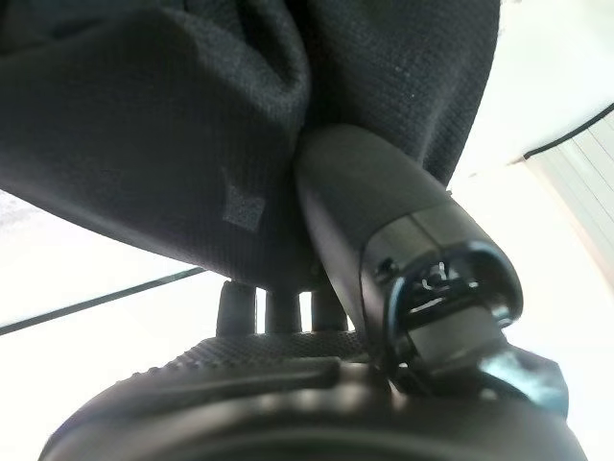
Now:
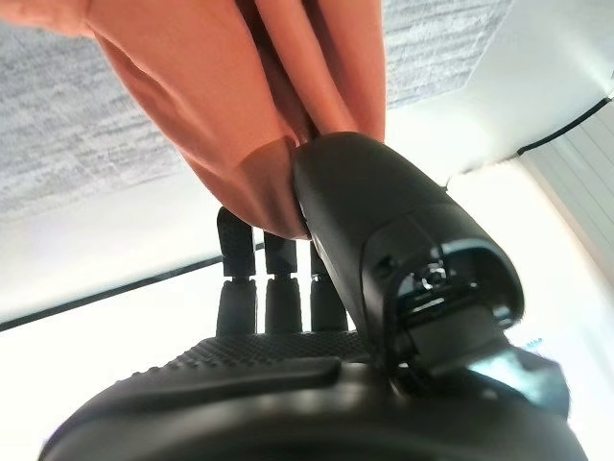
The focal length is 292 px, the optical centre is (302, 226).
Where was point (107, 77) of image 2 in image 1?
hidden
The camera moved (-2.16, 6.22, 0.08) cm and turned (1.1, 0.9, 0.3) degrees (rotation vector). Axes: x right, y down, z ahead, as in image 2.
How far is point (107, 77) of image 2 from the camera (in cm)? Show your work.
In image 1: hidden, so can't triangulate
Depth by eye ≈ 71.6 cm
